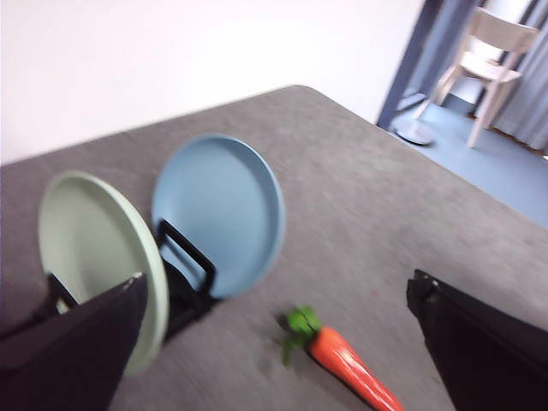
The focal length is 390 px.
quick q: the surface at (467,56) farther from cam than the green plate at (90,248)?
Yes
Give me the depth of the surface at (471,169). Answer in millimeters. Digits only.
2730
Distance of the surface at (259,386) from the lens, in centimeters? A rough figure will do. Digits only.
9
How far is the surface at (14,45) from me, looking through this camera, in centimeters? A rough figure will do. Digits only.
54
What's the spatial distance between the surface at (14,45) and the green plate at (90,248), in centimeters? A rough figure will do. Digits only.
33
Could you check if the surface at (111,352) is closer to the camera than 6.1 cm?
No
